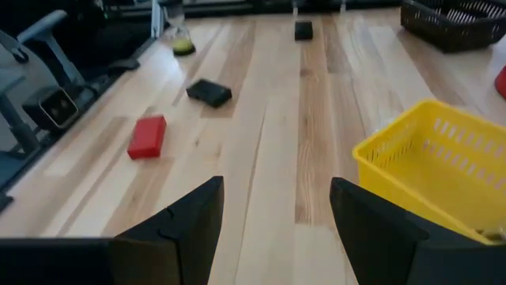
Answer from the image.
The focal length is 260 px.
Q: The red block at [145, 147] stays where it is. Does the yellow slotted plastic tray at [431, 161] need to be moved left or right to reach it?
A: left
Q: Does the gripper overshoot the red block at [145, 147] with its fingertips when it advances 20 in in its pointing direction?
A: yes
